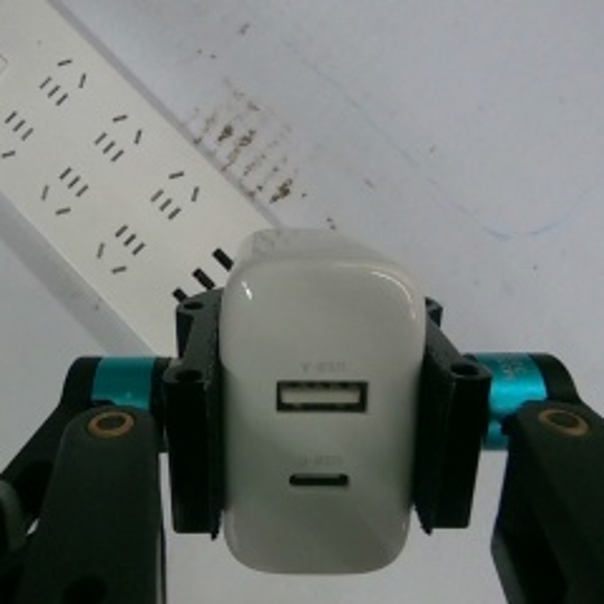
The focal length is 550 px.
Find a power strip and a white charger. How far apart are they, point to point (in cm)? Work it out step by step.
Power strip: at (96, 169), depth ≈ 27.6 cm
White charger: at (323, 303), depth ≈ 8.2 cm
Offset in the image plane ≈ 11.0 cm
Depth offset = 27.6 − 8.2 = 19.4 cm
Total distance = √(offset in the image plane² + depth offset²) = √(11.0² + 19.4²) = 22.3 cm
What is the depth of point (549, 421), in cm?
7.1
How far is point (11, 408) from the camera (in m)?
0.302
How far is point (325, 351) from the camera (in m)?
0.084
